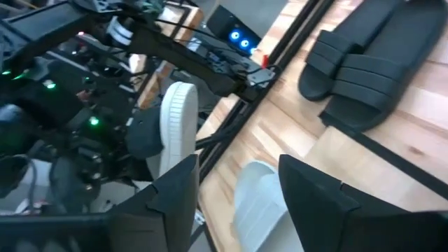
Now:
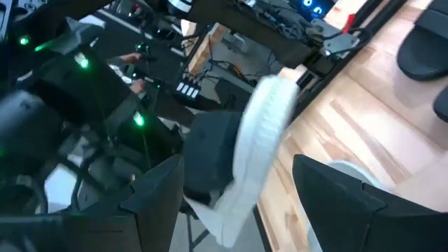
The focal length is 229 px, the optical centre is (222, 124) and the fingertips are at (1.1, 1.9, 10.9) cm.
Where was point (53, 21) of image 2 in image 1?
[27, 59]
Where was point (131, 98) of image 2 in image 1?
[86, 108]
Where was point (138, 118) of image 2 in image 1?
[93, 120]
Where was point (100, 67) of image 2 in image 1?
[62, 89]
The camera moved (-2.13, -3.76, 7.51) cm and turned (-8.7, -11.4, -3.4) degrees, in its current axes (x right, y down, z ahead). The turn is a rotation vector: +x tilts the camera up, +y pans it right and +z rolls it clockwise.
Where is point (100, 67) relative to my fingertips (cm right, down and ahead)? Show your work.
Same point in image 1: (62, 89)
Lens distortion: small, but the shift is too small to rely on once the turn is undone
Depth by eye ≈ 16.4 cm
Right of the camera = (x - centre x) × depth / focal length = (100 - 222) × 16.4 / 229 = -8.7 cm
Down from the camera = (y - centre y) × depth / focal length = (67 - 124) × 16.4 / 229 = -4.1 cm
Offset = (right, down, depth) - fingertips = (-8.7, -4.1, 16.4) - (1.1, 1.9, 10.9) = (-9.8, -6.0, 5.5) cm
Between the fingers? no
